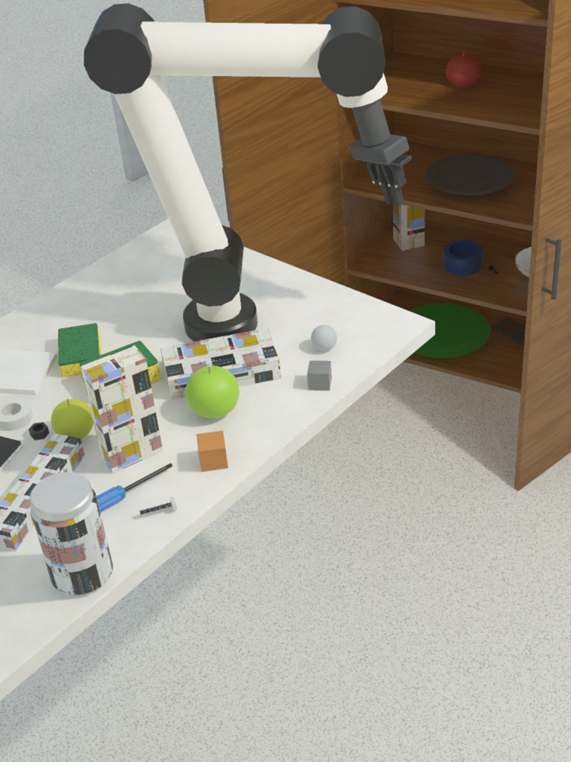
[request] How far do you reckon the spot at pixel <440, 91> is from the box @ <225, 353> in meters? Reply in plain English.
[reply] Approximately 1.21 metres.
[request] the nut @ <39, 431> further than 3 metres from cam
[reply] No
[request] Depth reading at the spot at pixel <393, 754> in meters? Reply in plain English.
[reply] 2.12 metres, roughly.
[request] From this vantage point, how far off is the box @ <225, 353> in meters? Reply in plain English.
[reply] I'd estimate 1.77 metres.
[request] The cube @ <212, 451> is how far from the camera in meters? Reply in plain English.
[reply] About 1.59 metres.
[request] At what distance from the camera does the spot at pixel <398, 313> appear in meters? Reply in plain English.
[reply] 1.89 metres.
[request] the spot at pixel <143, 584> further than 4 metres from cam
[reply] No
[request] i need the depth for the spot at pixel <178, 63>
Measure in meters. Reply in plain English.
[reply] About 1.58 metres.
